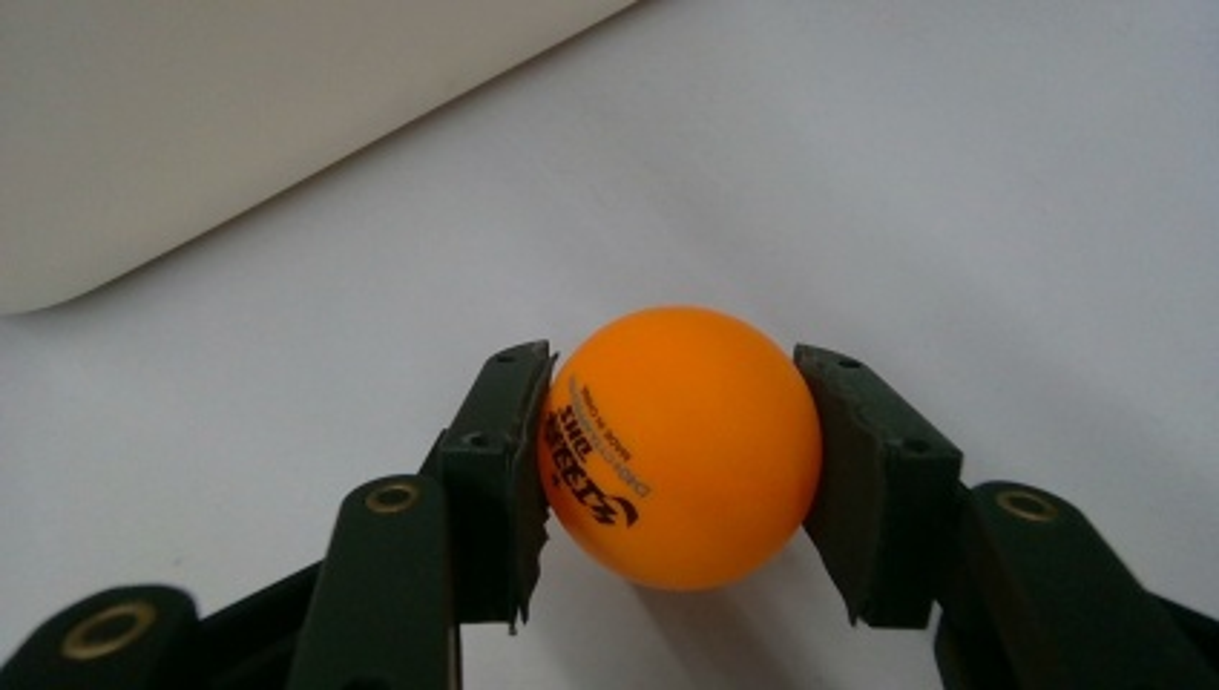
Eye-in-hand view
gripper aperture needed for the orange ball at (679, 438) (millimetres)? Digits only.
32
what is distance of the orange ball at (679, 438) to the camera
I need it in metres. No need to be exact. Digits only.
0.06
